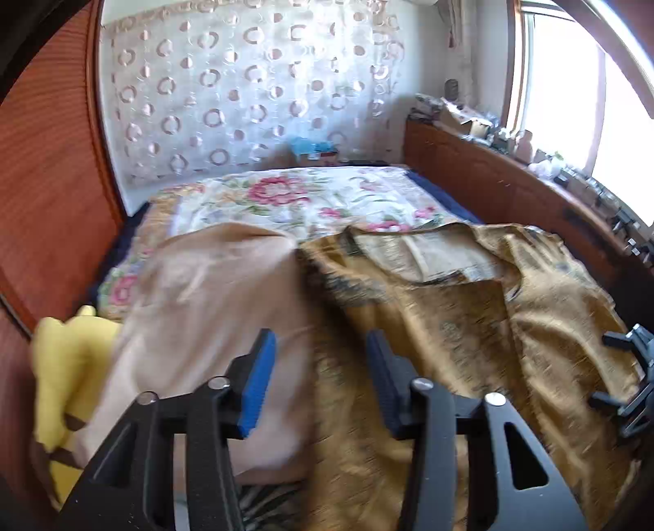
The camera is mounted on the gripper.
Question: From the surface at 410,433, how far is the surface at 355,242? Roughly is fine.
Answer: 23 cm.

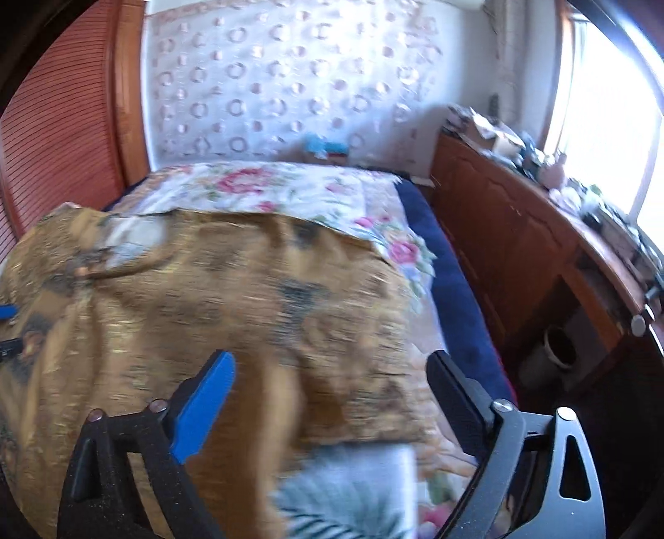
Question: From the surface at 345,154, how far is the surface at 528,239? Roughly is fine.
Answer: 124 cm.

